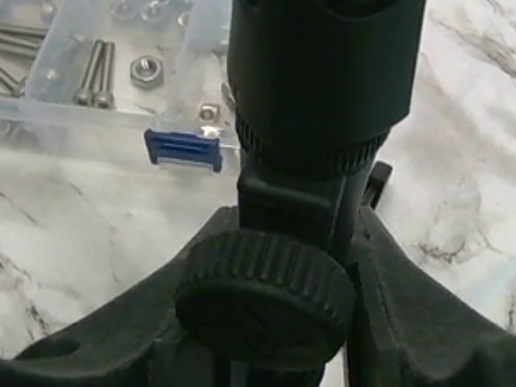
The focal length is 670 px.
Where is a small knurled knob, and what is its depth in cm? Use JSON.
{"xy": [264, 298], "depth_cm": 8.9}
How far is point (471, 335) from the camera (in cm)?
7.6
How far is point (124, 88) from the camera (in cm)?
28.8
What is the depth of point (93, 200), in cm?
26.2
